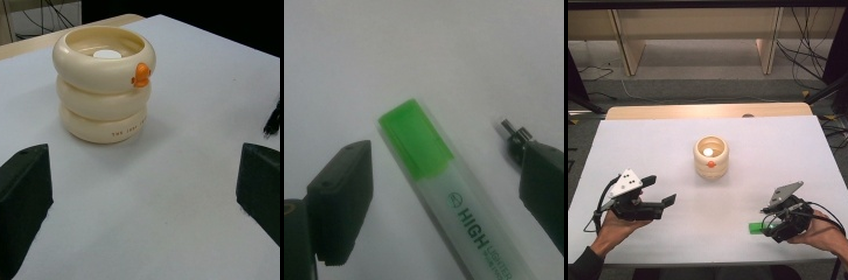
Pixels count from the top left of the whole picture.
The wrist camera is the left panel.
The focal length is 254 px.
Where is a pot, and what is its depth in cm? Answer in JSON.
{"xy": [104, 82], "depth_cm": 22.1}
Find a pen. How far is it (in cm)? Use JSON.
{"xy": [278, 111], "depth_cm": 33.7}
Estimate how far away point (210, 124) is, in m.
0.324
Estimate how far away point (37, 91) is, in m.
0.346
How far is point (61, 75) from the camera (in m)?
0.235
